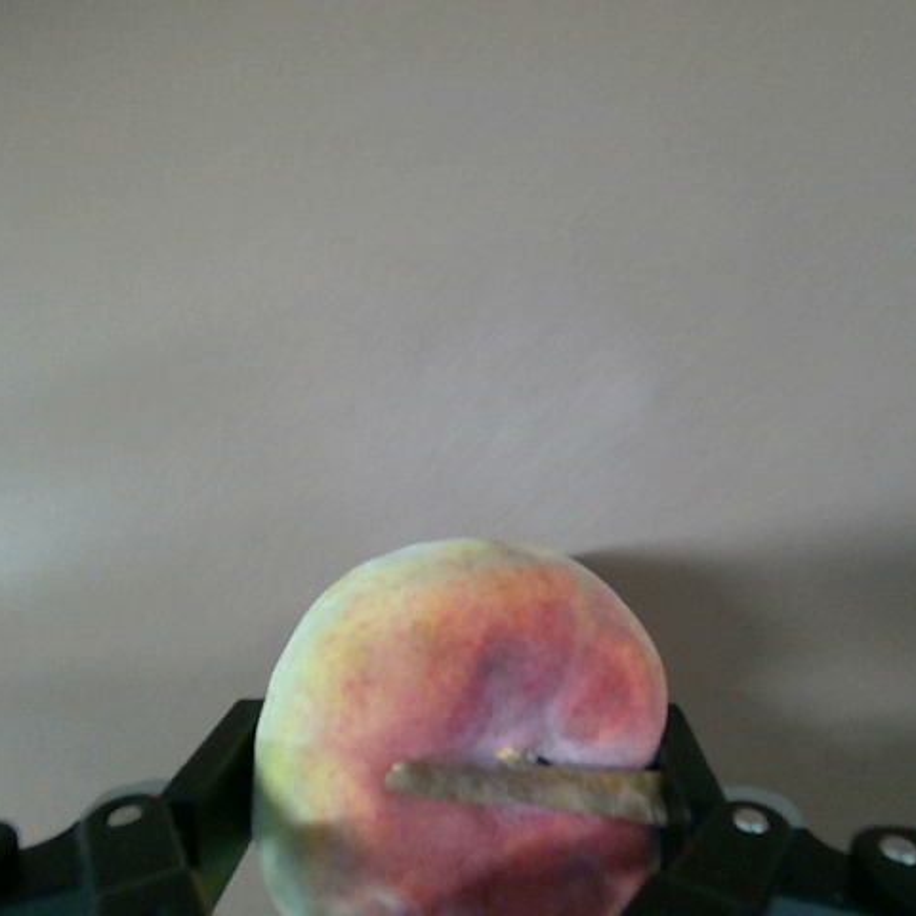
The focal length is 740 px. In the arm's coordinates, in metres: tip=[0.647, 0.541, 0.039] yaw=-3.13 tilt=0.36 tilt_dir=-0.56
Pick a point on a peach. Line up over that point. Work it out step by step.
Peach: pixel (451, 649)
Going straight down, the gripper lands at: (463, 729)
Gap right in the picture ~ 0.014 m
Gap up in the picture ~ 0.026 m
Picture right, in the arm's axes = (cos(yaw), sin(yaw)) = (cos(-3.13), sin(-3.13)) = (-1.000, -0.012)
Picture up, in the arm's axes = (-sin(yaw), cos(yaw)) = (0.012, -1.000)
Move = gap right * picture right + gap up * picture up = 0.014 * (-1.000, -0.012) + 0.026 * (0.012, -1.000) = (-0.014, -0.026) m
New position = tip + move = (0.647, 0.541) + (-0.014, -0.026) = (0.633, 0.515) m
Distance to move = sqrt((-0.014)**2 + (-0.026)**2) = 0.030 m
Lined up to begin with (within 0.02 m)? 0.030 >= 0.02, so no
